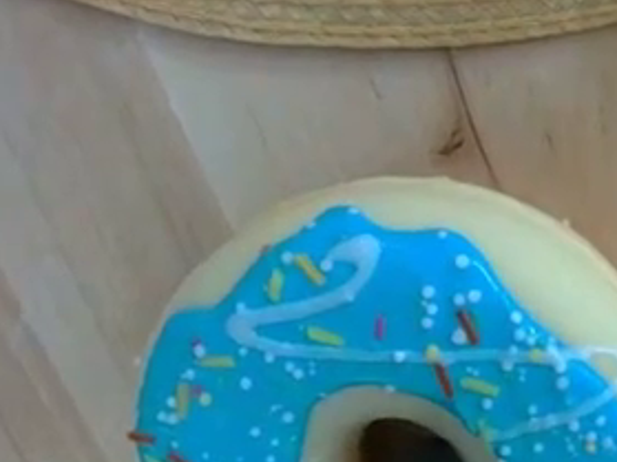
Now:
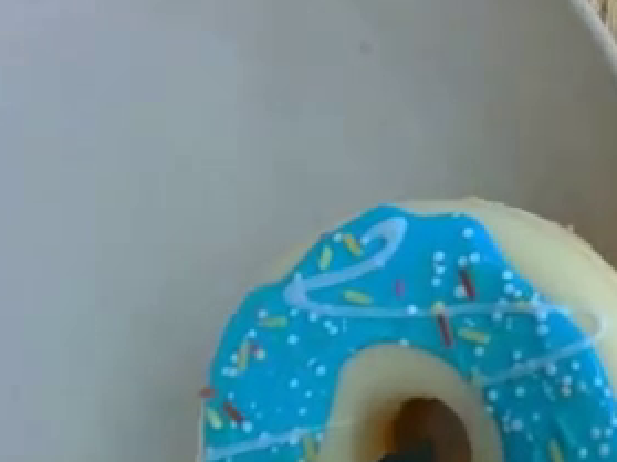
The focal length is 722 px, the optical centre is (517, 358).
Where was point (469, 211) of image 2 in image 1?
moved
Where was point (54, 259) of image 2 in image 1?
out of view
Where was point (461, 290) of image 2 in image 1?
moved
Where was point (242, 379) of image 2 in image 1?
moved
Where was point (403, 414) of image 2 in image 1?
moved
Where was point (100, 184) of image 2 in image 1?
out of view
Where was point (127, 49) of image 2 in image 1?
out of view
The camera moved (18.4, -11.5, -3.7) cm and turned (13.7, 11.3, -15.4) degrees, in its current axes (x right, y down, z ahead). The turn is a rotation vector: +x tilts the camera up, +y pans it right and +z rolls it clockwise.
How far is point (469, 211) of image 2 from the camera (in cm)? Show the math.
Same point in image 1: it moved, so can't triangulate
Depth: about 10.4 cm
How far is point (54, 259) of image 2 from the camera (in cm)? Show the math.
Same point in image 1: out of view, so can't triangulate
Depth: about 14.5 cm
